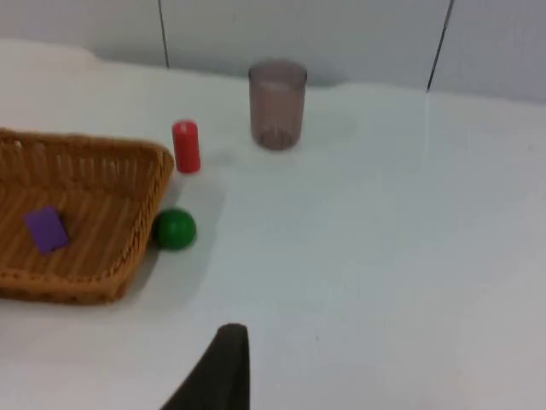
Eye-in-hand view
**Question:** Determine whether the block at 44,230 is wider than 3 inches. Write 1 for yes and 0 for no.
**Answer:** 0

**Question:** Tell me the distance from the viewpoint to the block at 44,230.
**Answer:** 20.3 inches

